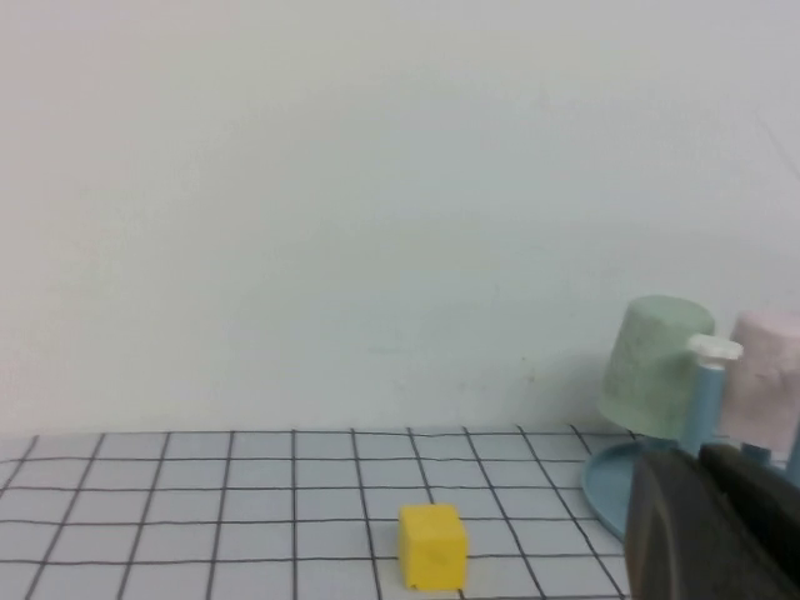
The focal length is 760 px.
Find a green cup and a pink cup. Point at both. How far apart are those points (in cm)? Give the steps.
Green cup: pixel (650, 363), depth ≈ 51.8 cm
Pink cup: pixel (765, 375), depth ≈ 49.0 cm
Difference in the image plane ≈ 6.4 cm
Depth difference = 51.8 - 49.0 = 2.8 cm
Straight-line distance = √(difference in the image plane² + depth difference²) = √(6.4² + 2.8²) = 7.0 cm
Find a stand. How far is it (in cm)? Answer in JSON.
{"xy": [611, 480], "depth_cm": 58.7}
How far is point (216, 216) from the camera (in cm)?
56.9
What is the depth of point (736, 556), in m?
0.081
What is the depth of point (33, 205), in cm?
54.7
